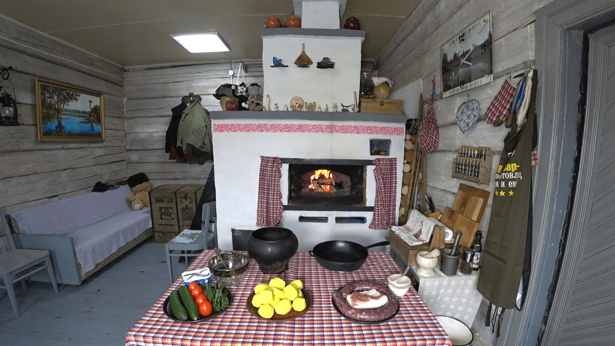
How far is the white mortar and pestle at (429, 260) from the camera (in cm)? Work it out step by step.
Edge pixels: (428, 251), (428, 276)
Real size ≈ 17.2 cm
Size in the image = 276 - 251 = 25 px
Focal length ≈ 260 px
Distance = focal length · real size / size in the image = 260 · 17.2 / 25 = 178.9 cm
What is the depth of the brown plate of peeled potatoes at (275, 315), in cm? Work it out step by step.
Edge pixels: (246, 307), (311, 303)
Real size ≈ 31.3 cm
Size in the image = √((311 - 246)² + (307 - 303)²) = 65 px
Distance = focal length · real size / size in the image = 260 · 31.3 / 65 = 125.2 cm
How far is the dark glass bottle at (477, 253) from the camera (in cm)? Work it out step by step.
Edge pixels: (476, 231), (476, 270)
Real size ≈ 26.5 cm
Size in the image = 270 - 231 = 39 px
Distance = focal length · real size / size in the image = 260 · 26.5 / 39 = 176.7 cm
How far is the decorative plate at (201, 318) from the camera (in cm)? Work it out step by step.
Edge pixels: (166, 316), (232, 293)
Real size ≈ 33.4 cm
Size in the image = √((232 - 166)² + (316 - 293)²) = 70 px
Distance = focal length · real size / size in the image = 260 · 33.4 / 70 = 124.1 cm
